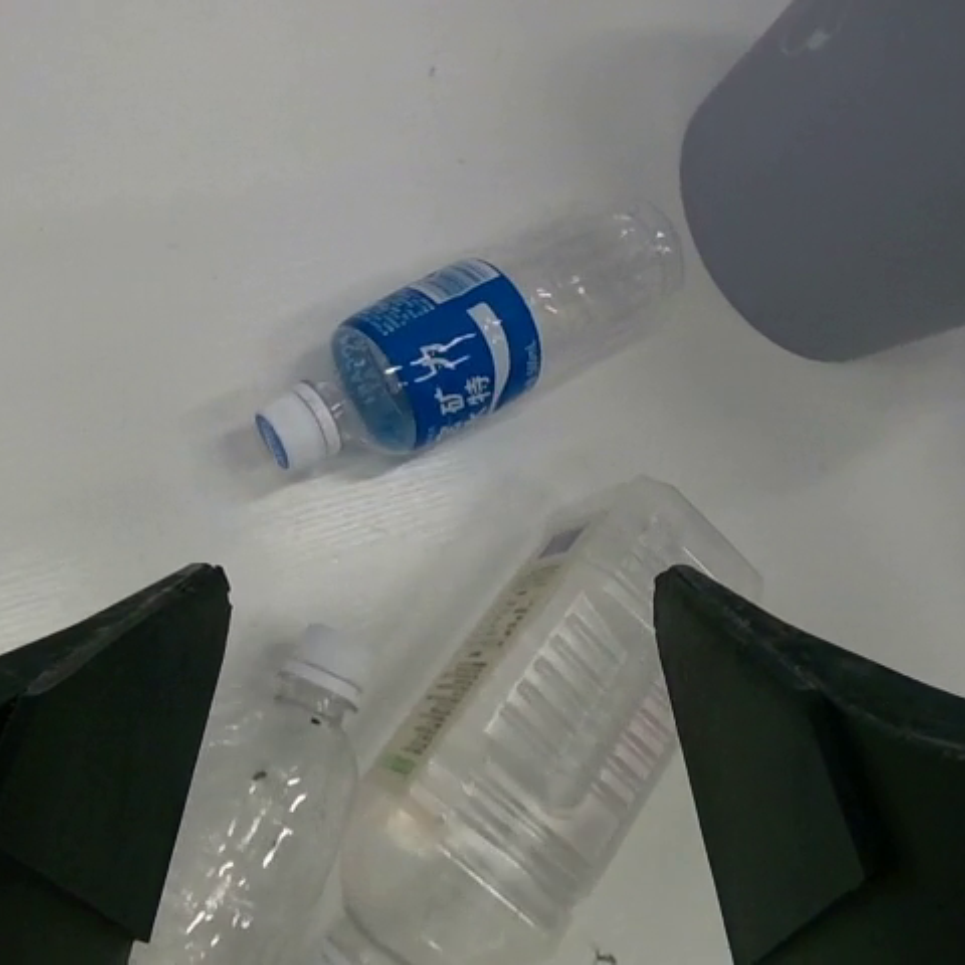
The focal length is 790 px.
Reading the scene right to left like a line of text, which comes first, the blue-labelled bottle at (x=447, y=362) or the small bare bottle at (x=258, y=825)?
the blue-labelled bottle
In the camera's view, which direction should the gripper travel to reach the small bare bottle at (x=258, y=825), left or right?
left
If this photo were flipped upside down, would the small bare bottle at (x=258, y=825) appear below the blue-labelled bottle at (x=447, y=362)?
no
If the screen darkens row by row starting at the top, which of the blue-labelled bottle at (x=447, y=362) or the small bare bottle at (x=258, y=825) goes dark first?
the blue-labelled bottle
